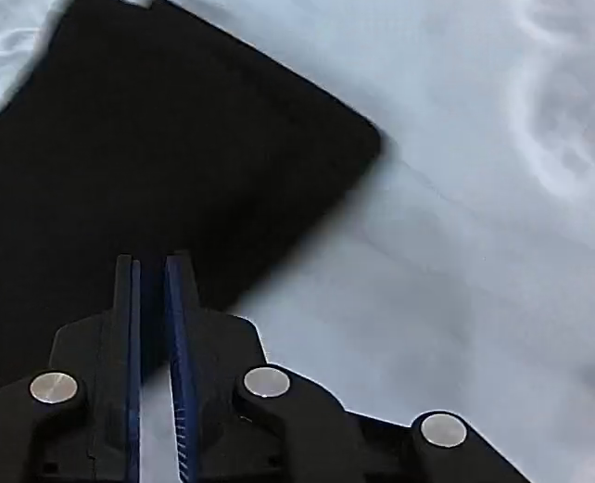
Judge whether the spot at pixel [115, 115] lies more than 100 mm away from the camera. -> Yes
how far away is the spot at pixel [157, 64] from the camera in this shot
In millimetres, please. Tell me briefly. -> Somewhere near 192 mm.
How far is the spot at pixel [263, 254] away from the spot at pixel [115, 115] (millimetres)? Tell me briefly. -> ~80 mm
